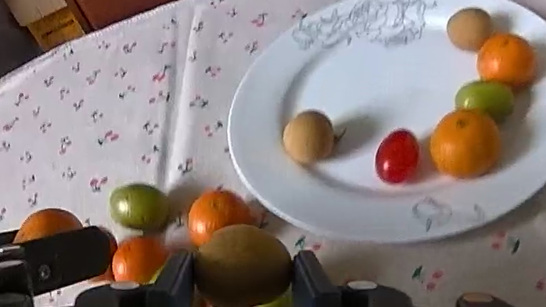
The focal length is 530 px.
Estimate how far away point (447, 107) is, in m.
0.276
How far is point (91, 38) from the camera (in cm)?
48.6
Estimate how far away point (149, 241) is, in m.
0.266
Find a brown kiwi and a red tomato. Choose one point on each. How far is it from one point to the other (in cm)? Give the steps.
Brown kiwi: at (243, 275), depth ≈ 13.5 cm
Red tomato: at (398, 155), depth ≈ 24.5 cm
Gap in the image plane ≈ 7.9 cm
Depth gap = 24.5 − 13.5 = 11.0 cm
Straight-line distance = √(gap in the image plane² + depth gap²) = √(7.9² + 11.0²) = 13.5 cm
